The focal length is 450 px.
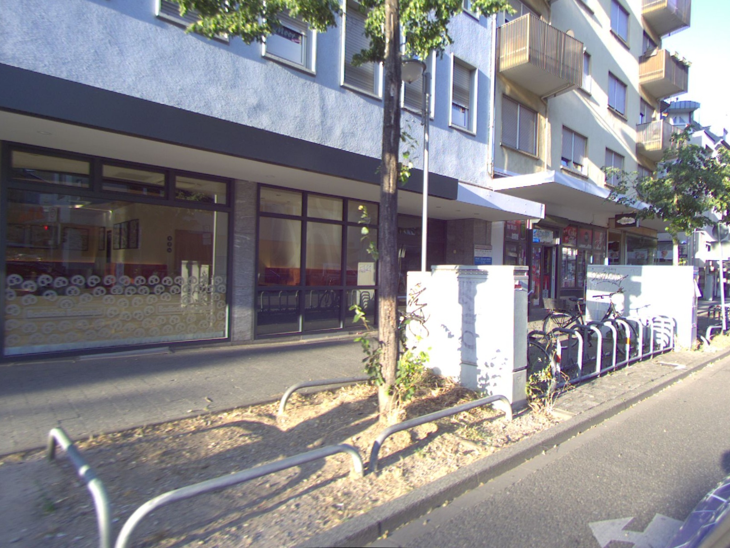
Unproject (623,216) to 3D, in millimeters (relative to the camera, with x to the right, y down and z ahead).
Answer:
(9674, -2060, 17115)

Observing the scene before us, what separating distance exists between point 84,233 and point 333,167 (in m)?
12.3

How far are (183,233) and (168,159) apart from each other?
223 inches

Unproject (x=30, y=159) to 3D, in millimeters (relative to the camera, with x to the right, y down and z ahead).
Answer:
(-6225, -2046, 8317)

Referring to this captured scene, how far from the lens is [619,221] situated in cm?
1717

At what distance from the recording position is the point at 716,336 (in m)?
10.4

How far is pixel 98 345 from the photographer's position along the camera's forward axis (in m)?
6.39

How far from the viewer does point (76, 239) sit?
1508 centimetres

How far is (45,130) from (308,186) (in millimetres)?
4207

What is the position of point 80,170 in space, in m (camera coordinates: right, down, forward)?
(-5.84, -2.05, 9.20)

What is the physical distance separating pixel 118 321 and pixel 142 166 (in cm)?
224

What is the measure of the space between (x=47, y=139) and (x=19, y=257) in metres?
11.0

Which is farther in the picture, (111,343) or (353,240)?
(353,240)

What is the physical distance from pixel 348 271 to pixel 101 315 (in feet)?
17.9

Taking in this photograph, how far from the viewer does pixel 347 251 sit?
10955mm

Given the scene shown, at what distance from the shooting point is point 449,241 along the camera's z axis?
1307 centimetres

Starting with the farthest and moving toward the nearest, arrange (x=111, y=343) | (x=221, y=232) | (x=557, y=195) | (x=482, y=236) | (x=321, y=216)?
(x=557, y=195) → (x=482, y=236) → (x=321, y=216) → (x=221, y=232) → (x=111, y=343)

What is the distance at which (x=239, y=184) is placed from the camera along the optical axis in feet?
25.4

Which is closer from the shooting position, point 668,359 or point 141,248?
point 668,359

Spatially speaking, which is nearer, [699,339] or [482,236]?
[699,339]

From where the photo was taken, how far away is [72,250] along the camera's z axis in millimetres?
15033

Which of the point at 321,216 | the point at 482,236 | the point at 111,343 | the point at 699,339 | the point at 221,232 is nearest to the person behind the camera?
the point at 111,343

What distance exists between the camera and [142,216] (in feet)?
36.7
